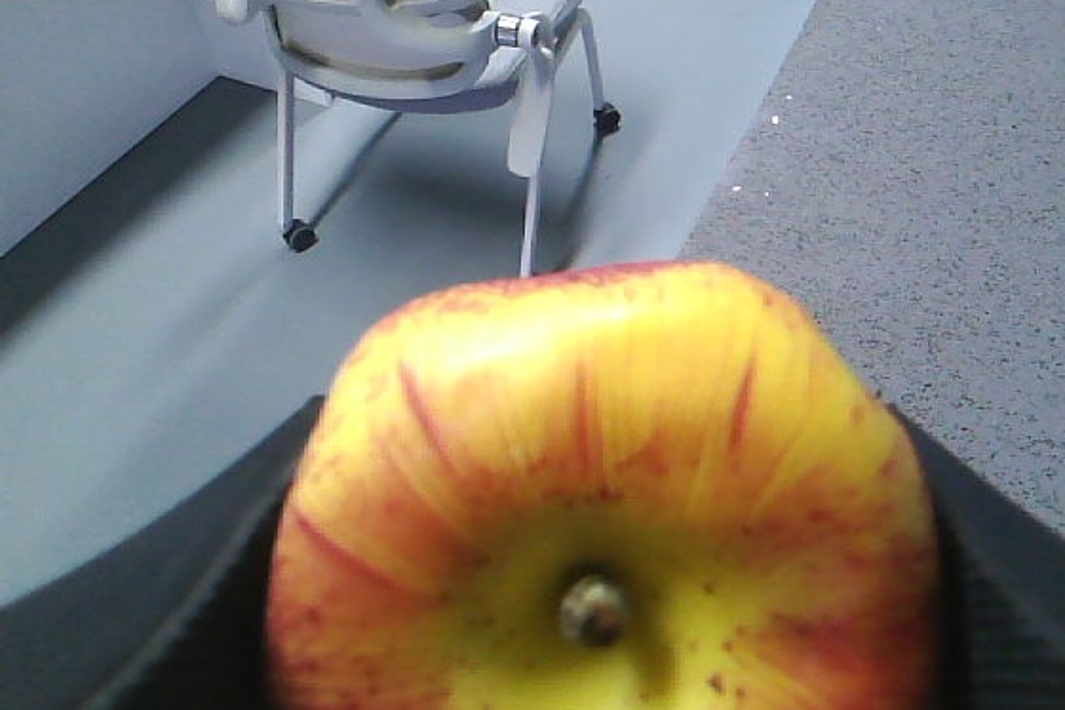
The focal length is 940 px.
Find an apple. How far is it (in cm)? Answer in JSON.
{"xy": [609, 471], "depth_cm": 8.5}
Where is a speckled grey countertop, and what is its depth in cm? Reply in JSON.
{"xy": [1008, 94], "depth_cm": 76.8}
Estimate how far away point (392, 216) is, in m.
1.896
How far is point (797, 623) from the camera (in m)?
0.085
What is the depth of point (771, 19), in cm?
230.7
